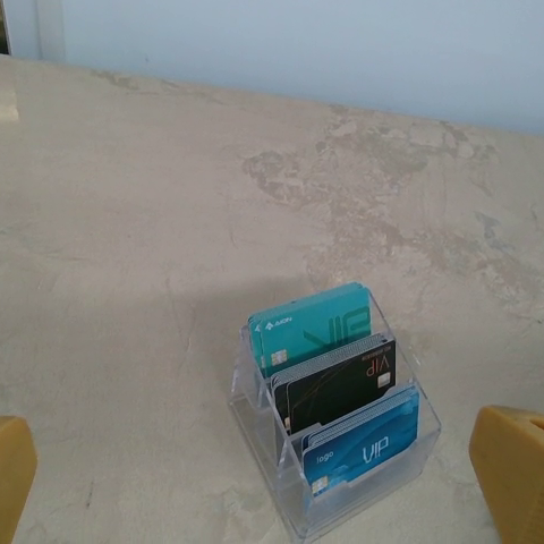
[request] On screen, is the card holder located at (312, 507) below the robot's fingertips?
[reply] Yes.
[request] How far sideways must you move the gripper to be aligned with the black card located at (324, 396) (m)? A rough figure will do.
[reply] 0.05 m to the right, more or less.
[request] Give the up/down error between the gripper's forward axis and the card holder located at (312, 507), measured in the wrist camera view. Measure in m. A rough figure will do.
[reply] Go 0.15 m down.
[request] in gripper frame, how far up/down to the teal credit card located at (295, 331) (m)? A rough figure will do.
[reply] Move the gripper 0.08 m down.
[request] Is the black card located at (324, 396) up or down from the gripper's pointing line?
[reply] Shift down.
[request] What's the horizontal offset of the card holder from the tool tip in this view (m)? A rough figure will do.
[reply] My estimate is 0.04 m to the right.
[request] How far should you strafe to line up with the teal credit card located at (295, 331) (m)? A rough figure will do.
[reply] Approximately 0.03 m to the right.
